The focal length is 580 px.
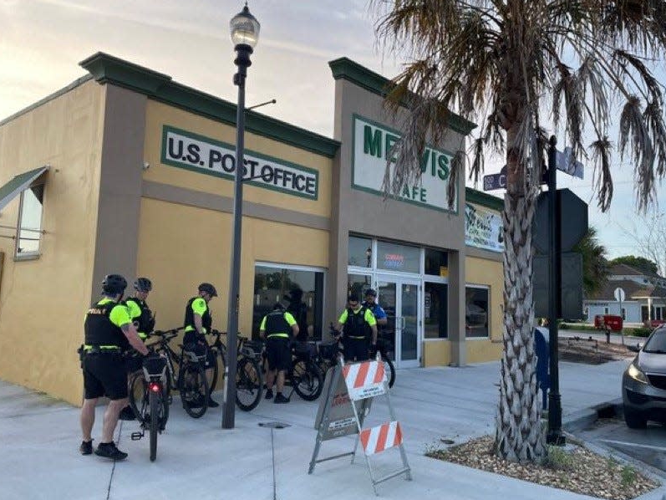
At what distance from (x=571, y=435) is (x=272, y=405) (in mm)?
4354

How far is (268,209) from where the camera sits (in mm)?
10783

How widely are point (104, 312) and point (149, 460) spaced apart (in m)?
1.57

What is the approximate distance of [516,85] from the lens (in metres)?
6.52

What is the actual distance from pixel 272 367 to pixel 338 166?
15.5 ft

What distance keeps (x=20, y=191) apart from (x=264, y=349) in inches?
180

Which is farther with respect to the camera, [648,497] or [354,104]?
[354,104]

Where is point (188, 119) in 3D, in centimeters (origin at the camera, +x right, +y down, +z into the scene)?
(-240, -216, 972)

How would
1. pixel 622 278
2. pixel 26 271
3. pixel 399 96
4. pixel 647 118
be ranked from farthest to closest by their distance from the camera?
pixel 622 278, pixel 26 271, pixel 399 96, pixel 647 118

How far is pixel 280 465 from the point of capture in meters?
5.86

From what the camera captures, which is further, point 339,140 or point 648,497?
point 339,140

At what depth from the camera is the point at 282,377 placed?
9188 millimetres

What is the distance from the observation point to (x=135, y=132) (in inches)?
350

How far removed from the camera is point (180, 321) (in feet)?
30.8

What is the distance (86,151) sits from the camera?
8.86 metres

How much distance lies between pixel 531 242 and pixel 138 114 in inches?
239

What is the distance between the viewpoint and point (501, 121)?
6.81 m

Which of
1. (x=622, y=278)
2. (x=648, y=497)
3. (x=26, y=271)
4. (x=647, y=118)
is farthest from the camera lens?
(x=622, y=278)

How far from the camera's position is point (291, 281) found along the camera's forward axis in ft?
37.1

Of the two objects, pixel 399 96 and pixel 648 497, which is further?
pixel 399 96

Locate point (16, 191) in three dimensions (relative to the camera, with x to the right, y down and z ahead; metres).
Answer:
(-4.93, -0.90, 9.09)

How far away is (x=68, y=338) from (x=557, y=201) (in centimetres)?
712

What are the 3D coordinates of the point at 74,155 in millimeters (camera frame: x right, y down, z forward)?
(-4038, -1482, 9131)
